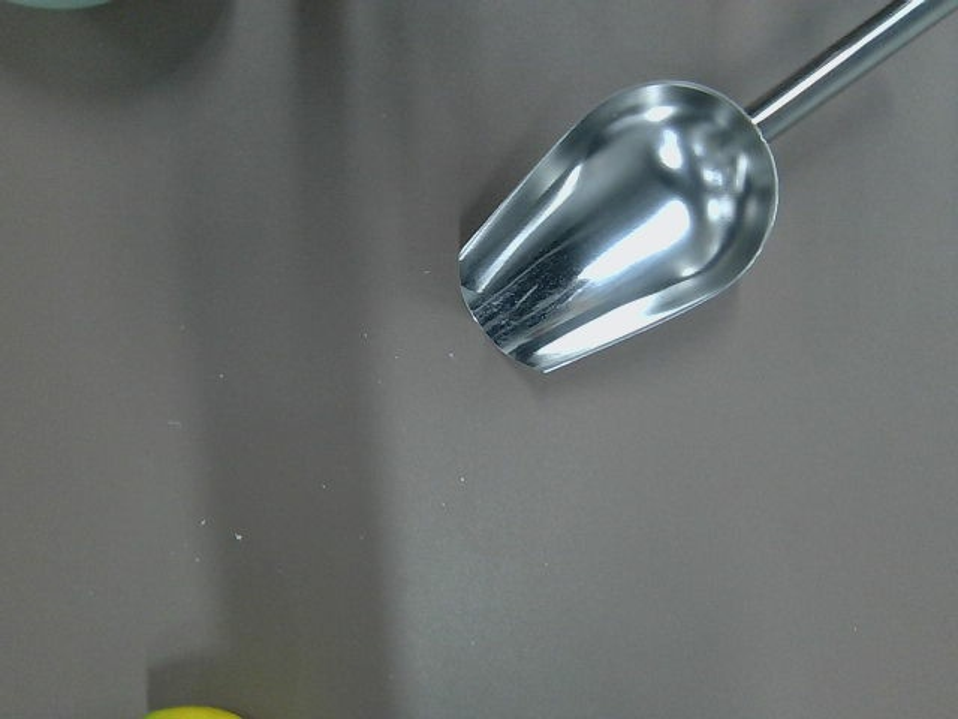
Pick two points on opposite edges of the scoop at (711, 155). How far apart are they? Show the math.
Real span ≈ 8.0 cm
Opposite edges: (647, 84), (773, 224)
Apparent span = sqrt((773 - 647)^2 + (224 - 84)^2) = 188 px
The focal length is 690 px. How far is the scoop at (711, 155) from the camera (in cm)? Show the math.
Distance from the camera = focal length * real span / apparent span = 690 * 8.0 / 188 = 29.4 cm
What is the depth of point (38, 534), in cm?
35.3
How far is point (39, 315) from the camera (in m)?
0.343
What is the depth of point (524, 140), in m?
0.334
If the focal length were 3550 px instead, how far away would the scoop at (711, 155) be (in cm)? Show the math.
Distance from the camera = focal length * real span / apparent span = 3550 * 8.0 / 188 = 151.1 cm
